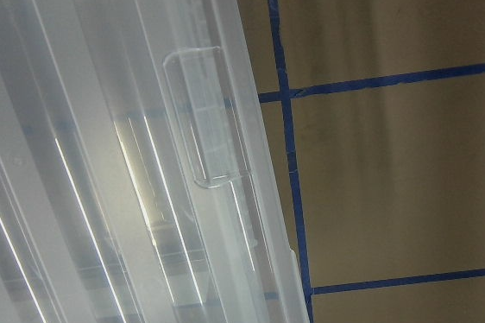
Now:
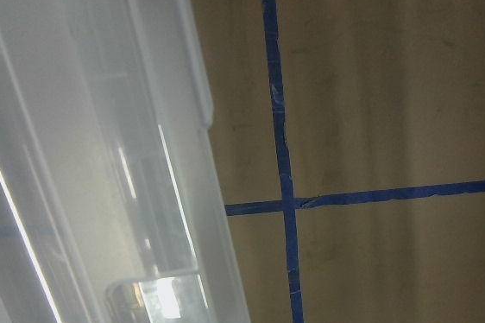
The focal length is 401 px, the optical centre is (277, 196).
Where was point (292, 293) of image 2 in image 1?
[290, 172]
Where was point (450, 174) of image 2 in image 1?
[411, 64]
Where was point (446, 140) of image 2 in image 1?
[406, 35]
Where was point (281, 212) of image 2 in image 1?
[280, 102]
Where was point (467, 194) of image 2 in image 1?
[426, 81]
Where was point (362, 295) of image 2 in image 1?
[347, 173]
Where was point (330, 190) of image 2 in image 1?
[317, 81]
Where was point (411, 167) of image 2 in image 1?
[380, 59]
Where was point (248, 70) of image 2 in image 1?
out of view
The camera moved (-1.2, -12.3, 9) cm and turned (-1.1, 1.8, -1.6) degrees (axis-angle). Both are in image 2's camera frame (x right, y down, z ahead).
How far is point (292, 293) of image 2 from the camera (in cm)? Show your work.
Same point in image 1: (290, 172)
Lens distortion: small
Without the rotation = (290, 172) rotated by (1.1, -1.8, 1.6) degrees = (278, 164)
Disparity in y = 164 - 293 = -129 px
Pixels from centre = 164 - 196 = -32 px
Depth = (focal length * move down - pixels from centre * move ahead) / disparity = (401 * (-12.3) - (-32) * 9) / (-129) = (-4932.3 - (-288)) / (-129) = -4644.3 / (-129) = 36.0 cm
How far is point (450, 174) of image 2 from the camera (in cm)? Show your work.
Same point in image 1: (411, 64)
Lens distortion: small
Without the rotation = (411, 64) rotated by (1.1, -1.8, 1.6) degrees = (402, 60)
Disparity in y = 60 - 174 = -114 px
Pixels from centre = 60 - 196 = -136 px
Depth = (focal length * move down - pixels from centre * move ahead) / disparity = (401 * (-12.3) - (-136) * 9) / (-114) = (-4932.3 - (-1224)) / (-114) = -3708.3 / (-114) = 32.5 cm
